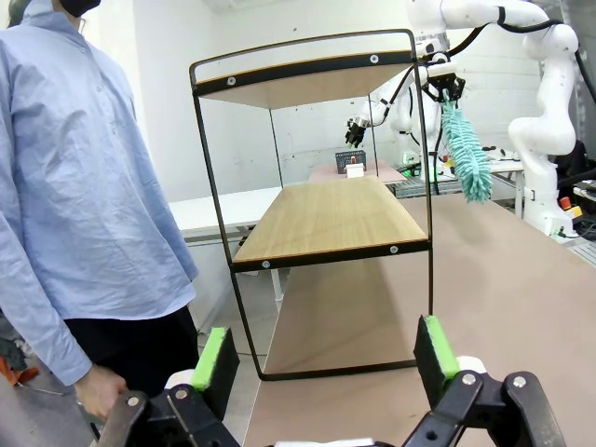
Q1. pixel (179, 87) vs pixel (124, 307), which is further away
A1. pixel (179, 87)

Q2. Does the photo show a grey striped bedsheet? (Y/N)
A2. N

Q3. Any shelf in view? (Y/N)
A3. Y

